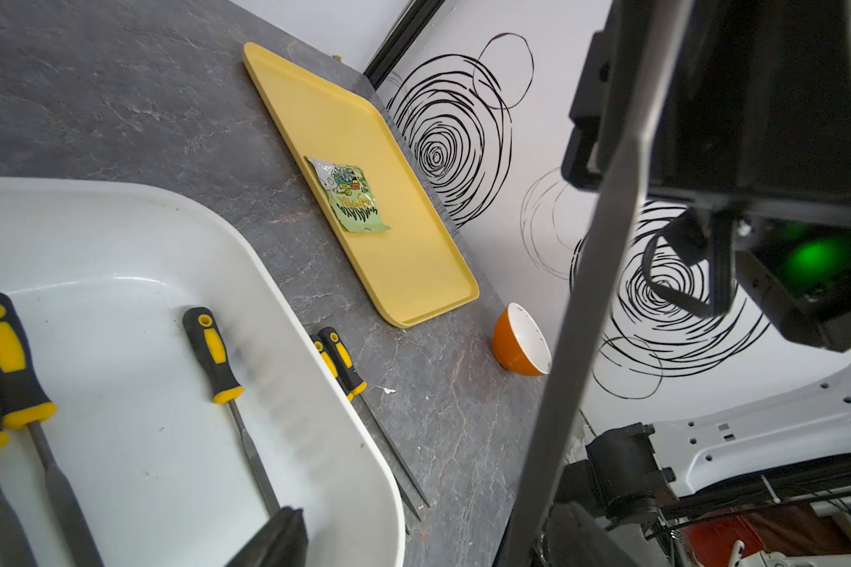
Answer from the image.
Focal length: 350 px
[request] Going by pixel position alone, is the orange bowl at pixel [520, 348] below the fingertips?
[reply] No.
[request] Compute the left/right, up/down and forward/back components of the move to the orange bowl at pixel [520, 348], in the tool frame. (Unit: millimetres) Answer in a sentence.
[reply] Move the gripper 138 mm right, 182 mm down and 385 mm forward.
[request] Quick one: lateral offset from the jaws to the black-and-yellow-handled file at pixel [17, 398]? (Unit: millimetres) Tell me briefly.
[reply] Close to 178 mm left.
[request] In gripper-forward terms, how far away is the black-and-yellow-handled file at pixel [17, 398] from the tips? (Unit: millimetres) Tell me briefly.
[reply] I'd say 60 mm.
